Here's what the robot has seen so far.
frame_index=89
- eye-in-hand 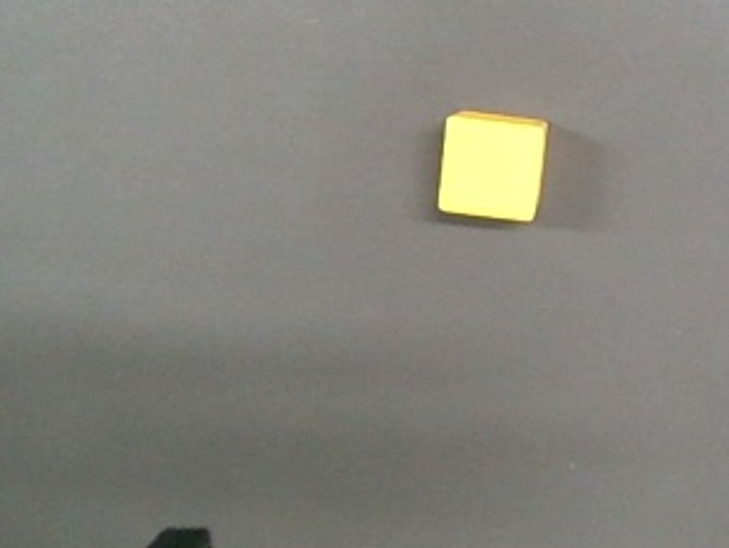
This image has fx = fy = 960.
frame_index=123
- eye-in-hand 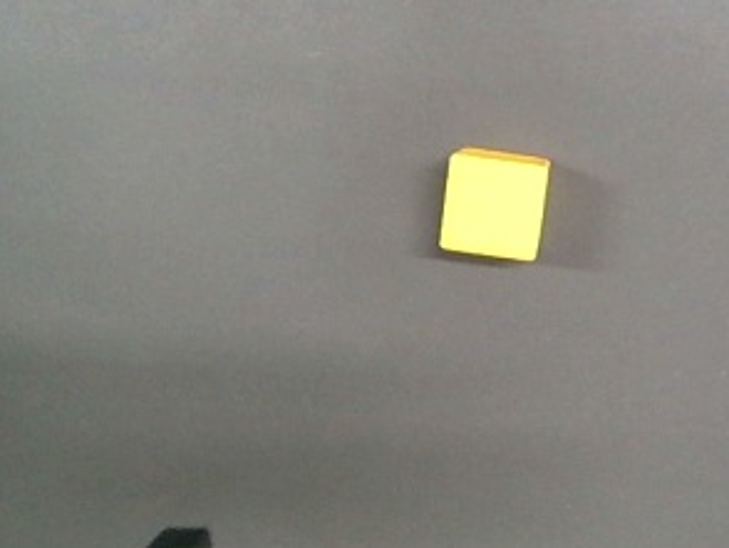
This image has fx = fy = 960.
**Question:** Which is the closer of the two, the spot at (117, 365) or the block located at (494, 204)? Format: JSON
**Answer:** {"answer": "block located at (494, 204)"}

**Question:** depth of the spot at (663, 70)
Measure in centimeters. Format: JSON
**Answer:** {"answer_cm": 51}

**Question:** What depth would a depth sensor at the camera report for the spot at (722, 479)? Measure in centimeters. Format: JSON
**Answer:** {"answer_cm": 54}

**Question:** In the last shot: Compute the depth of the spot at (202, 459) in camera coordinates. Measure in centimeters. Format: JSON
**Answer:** {"answer_cm": 60}

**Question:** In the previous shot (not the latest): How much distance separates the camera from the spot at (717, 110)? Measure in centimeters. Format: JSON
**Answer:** {"answer_cm": 51}

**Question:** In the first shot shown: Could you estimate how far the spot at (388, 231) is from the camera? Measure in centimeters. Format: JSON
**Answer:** {"answer_cm": 56}

